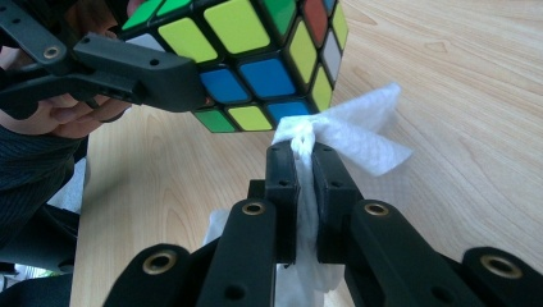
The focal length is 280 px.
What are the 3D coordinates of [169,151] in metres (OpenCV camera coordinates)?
(-0.119, -0.002, 0.327)

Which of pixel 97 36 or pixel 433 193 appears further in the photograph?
pixel 433 193

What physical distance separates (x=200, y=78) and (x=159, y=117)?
0.315 metres

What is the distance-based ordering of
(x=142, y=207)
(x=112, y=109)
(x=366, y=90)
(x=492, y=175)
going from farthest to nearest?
(x=142, y=207) → (x=366, y=90) → (x=112, y=109) → (x=492, y=175)

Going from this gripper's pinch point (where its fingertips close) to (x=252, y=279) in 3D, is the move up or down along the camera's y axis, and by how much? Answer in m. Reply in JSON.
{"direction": "down", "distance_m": 0.016}

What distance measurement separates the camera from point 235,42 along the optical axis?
8.0 centimetres

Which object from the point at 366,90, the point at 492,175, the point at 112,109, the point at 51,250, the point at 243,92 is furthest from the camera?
the point at 51,250

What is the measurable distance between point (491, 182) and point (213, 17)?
7.01 inches

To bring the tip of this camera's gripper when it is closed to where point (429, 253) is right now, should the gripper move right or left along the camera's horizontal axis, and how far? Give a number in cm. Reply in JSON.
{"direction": "right", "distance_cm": 2.2}

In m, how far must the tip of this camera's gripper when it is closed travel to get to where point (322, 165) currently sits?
0.026

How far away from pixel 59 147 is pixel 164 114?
0.573 ft

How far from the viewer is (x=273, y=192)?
0.076 m

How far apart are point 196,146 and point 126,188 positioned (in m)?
0.102

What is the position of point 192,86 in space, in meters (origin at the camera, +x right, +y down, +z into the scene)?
(-0.027, -0.023, 0.097)

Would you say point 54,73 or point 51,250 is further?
point 51,250

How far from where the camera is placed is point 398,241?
58 millimetres

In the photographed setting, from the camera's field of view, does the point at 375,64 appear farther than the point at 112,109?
Yes

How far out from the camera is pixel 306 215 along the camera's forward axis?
87 mm

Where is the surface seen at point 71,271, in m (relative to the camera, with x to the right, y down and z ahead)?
(-0.315, 0.187, 0.435)

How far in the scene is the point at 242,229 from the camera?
0.063 meters

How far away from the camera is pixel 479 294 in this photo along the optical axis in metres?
0.052

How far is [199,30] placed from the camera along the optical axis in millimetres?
79

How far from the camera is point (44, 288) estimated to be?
0.992ft

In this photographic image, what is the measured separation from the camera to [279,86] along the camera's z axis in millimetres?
91

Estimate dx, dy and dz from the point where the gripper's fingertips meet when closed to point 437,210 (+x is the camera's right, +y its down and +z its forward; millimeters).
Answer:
(92, 28, 55)

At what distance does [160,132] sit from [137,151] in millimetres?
39

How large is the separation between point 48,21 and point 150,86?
77mm
